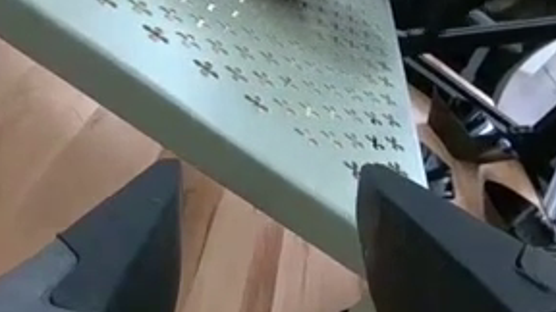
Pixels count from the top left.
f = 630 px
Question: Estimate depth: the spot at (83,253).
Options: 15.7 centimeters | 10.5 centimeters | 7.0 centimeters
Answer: 7.0 centimeters

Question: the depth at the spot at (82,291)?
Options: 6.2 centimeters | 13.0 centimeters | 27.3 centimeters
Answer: 6.2 centimeters

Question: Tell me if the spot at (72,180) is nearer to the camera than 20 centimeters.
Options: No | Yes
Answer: No

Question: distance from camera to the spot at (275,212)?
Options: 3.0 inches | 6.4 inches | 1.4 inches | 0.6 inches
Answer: 6.4 inches

